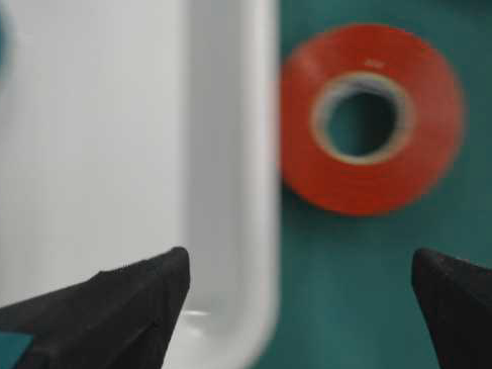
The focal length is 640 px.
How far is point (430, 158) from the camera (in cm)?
24.2
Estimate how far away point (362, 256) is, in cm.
26.0
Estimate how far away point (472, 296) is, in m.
0.122
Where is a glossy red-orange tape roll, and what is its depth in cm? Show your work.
Pixel: (380, 60)
Edge pixels: (372, 24), (372, 213)
Size in the image = 213 − 24 = 189 px
Actual size ≈ 7.3 cm
Depth = focal length × actual size ÷ size in the image = 640 × 7.3 ÷ 189 = 24.7 cm
